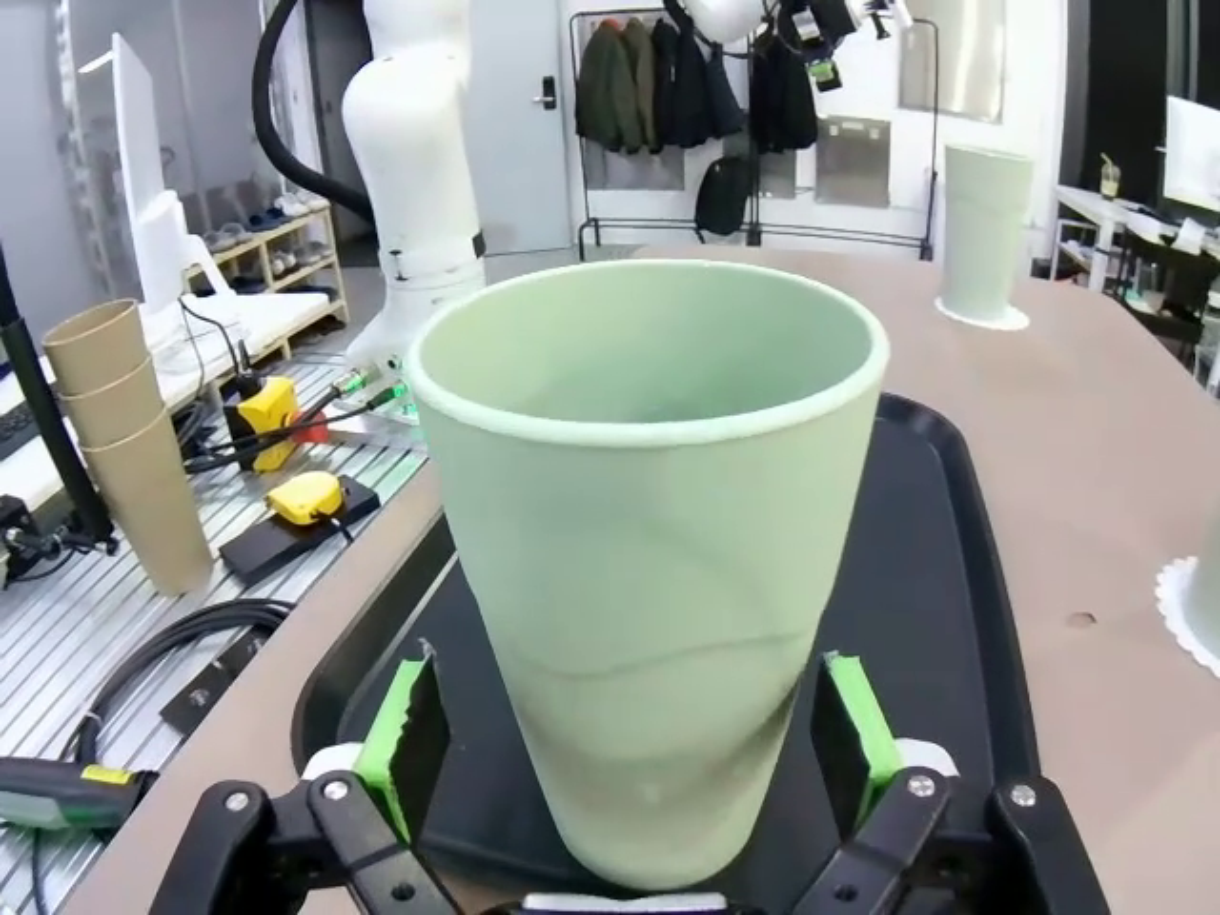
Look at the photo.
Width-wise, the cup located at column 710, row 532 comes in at 6.9 cm.
